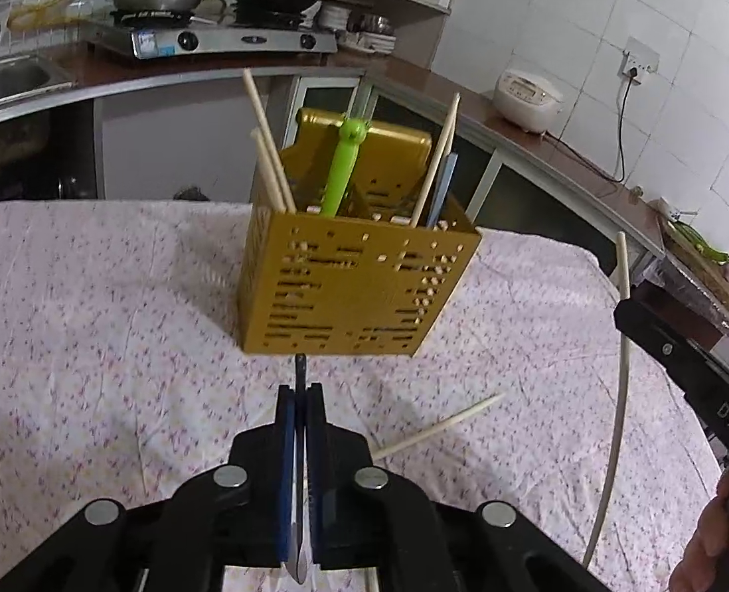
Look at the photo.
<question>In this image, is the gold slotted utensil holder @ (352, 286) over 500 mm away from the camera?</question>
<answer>No.</answer>
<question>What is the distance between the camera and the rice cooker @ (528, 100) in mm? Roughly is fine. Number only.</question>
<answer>1180</answer>
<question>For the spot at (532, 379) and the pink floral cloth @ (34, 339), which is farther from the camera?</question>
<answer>spot at (532, 379)</answer>
